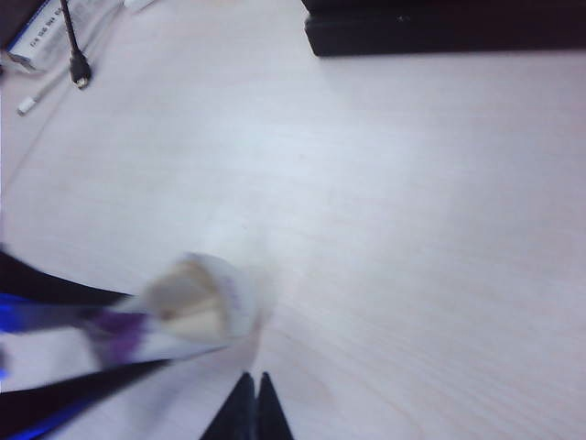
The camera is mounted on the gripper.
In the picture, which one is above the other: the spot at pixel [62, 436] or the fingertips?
the fingertips

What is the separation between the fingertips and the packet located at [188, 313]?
~0.105 meters

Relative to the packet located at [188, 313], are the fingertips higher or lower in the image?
lower

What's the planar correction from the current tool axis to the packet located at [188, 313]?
0.043 meters left, 0.055 meters down

